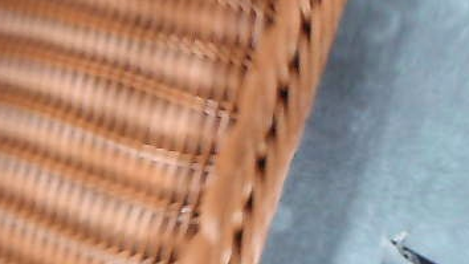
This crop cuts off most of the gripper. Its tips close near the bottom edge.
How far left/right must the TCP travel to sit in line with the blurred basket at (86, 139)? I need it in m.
Should be 0.042 meters left.
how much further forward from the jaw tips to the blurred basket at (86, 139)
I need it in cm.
Roughly 11.7 centimeters ahead of the tips.
